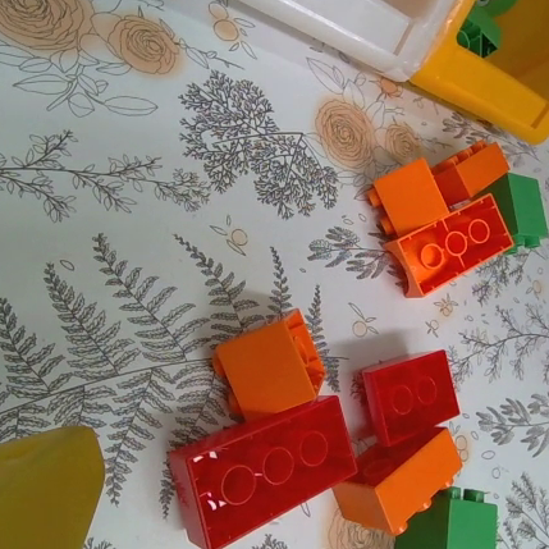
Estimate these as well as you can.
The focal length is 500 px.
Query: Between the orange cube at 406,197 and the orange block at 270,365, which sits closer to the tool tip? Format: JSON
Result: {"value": "orange block"}
